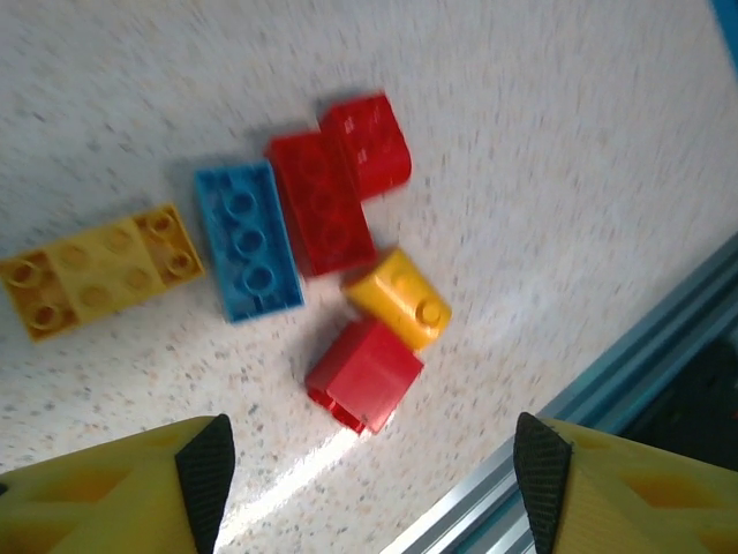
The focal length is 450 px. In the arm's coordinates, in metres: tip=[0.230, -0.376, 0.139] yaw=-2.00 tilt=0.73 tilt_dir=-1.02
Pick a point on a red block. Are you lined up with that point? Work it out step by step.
Red block: at (363, 375)
Spot straight below the gripper: (255, 380)
Offset right in the picture ≈ 0.039 m
Offset up in the picture ≈ 0.004 m
Picture right, in the arm's axes = (cos(yaw), sin(yaw)) = (cos(-2.00), sin(-2.00)) = (-0.416, -0.909)
Picture up, in the arm's axes = (-sin(yaw), cos(yaw)) = (0.909, -0.416)
Move = offset right × picture right + offset up × picture up = 0.039 × (-0.416, -0.909) + 0.004 × (0.909, -0.416) = (-0.013, -0.037) m
Goal = tip + move = (0.230, -0.376) + (-0.013, -0.037) = (0.217, -0.413) m
Distance to move = √((-0.013)² + (-0.037)²) = 0.039 m
Lined up (within 0.02 m)? 0.039 ≥ 0.02, so no
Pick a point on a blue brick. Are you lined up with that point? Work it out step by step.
Blue brick: at (248, 256)
Spot straight below the gripper: (255, 380)
Offset right in the picture ≈ -0.009 m
Offset up in the picture ≈ 0.053 m
Picture right, in the arm's axes = (cos(yaw), sin(yaw)) = (cos(-2.00), sin(-2.00)) = (-0.416, -0.909)
Picture up, in the arm's axes = (-sin(yaw), cos(yaw)) = (0.909, -0.416)
Move = offset right × picture right + offset up × picture up = -0.009 × (-0.416, -0.909) + 0.053 × (0.909, -0.416) = (0.052, -0.014) m
Goal = tip + move = (0.230, -0.376) + (0.052, -0.014) = (0.282, -0.390) m
Distance to move = √(0.052² + (-0.014)²) = 0.054 m
Lined up (within 0.02 m)? 0.054 ≥ 0.02, so no
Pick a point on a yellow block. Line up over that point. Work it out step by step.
Yellow block: at (398, 297)
Spot straight below the gripper: (255, 380)
Offset right in the picture ≈ 0.057 m
Offset up in the picture ≈ 0.038 m
Picture right, in the arm's axes = (cos(yaw), sin(yaw)) = (cos(-2.00), sin(-2.00)) = (-0.416, -0.909)
Picture up, in the arm's axes = (-sin(yaw), cos(yaw)) = (0.909, -0.416)
Move = offset right × picture right + offset up × picture up = 0.057 × (-0.416, -0.909) + 0.038 × (0.909, -0.416) = (0.011, -0.068) m
Goal = tip + move = (0.230, -0.376) + (0.011, -0.068) = (0.241, -0.444) m
Distance to move = √(0.011² + (-0.068)²) = 0.069 m
Lined up before the move (within 0.02 m)? 0.069 ≥ 0.02, so no
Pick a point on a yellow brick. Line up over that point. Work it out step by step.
Yellow brick: at (98, 268)
Spot straight below the gripper: (255, 380)
Offset right in the picture ≈ -0.062 m
Offset up in the picture ≈ 0.045 m
Picture right, in the arm's axes = (cos(yaw), sin(yaw)) = (cos(-2.00), sin(-2.00)) = (-0.416, -0.909)
Picture up, in the arm's axes = (-sin(yaw), cos(yaw)) = (0.909, -0.416)
Move = offset right × picture right + offset up × picture up = -0.062 × (-0.416, -0.909) + 0.045 × (0.909, -0.416) = (0.067, 0.038) m
Goal = tip + move = (0.230, -0.376) + (0.067, 0.038) = (0.297, -0.338) m
Distance to move = √(0.067² + 0.038²) = 0.077 m
Lined up before the move (within 0.02 m)? 0.077 ≥ 0.02, so no
